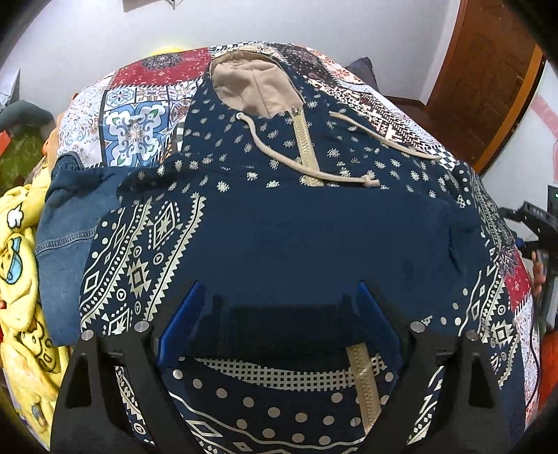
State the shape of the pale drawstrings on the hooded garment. Long, thin and cord-like
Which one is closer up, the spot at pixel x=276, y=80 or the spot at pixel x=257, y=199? the spot at pixel x=257, y=199
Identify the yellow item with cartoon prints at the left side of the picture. It is a yellow cloth, like a blanket, printed with cartoon characters.
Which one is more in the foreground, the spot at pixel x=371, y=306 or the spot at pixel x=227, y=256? the spot at pixel x=371, y=306
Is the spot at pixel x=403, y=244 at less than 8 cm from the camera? no
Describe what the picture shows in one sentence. A dark blue patterned hooded garment is spread out over a patterned cover, with denim and a yellow cartoon-print cloth at the left, a brown door in the background and black gripper parts in the foreground.
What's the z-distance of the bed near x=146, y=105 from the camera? 28 cm
